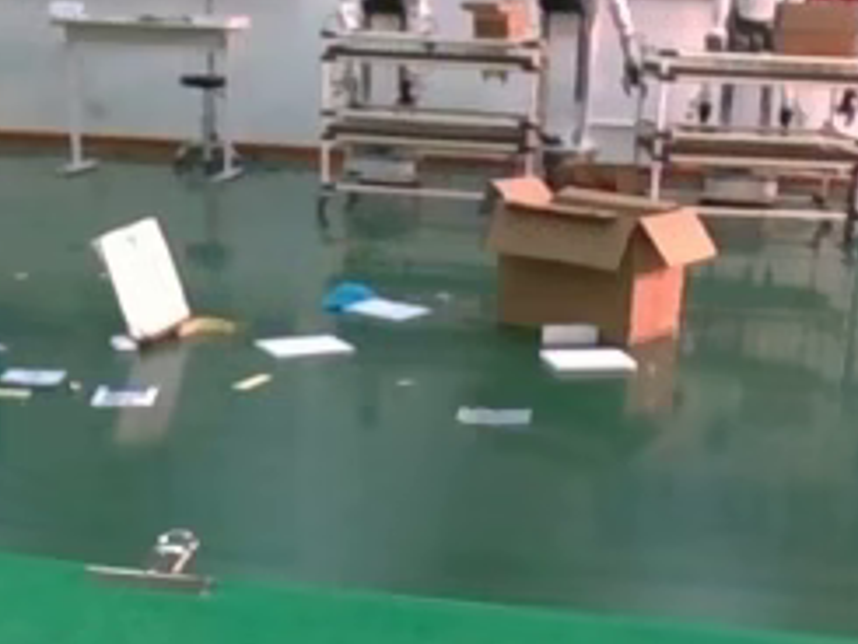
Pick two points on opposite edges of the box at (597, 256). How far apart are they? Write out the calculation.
True size ≈ 40.3 cm
Endpoints: (586, 324), (608, 193)
Size in pixels = √((608 - 586)² + (324 - 193)²) = 133 px
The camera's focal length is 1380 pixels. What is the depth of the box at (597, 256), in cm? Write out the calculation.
Distance from the camera = focal length · true size / size in pixels = 1380 · 40.3 / 133 = 418.2 cm
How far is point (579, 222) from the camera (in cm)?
418.7
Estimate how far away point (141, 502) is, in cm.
310.7
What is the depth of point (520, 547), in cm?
297.9
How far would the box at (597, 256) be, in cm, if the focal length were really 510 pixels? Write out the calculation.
Distance from the camera = focal length · true size / size in pixels = 510 · 40.3 / 133 = 154.5 cm
